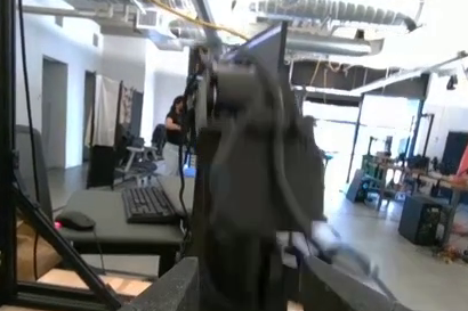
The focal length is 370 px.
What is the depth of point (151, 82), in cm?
575.5
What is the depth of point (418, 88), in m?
5.419
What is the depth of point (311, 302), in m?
0.096
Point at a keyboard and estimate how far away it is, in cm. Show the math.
Position in the image: (148, 209)
Edges: (124, 205), (171, 205)
Size in pixels = 171 − 124 = 47 px
Actual size ≈ 15.5 cm
Depth = focal length × actual size ÷ size in pixels = 370 × 15.5 ÷ 47 = 122.0 cm
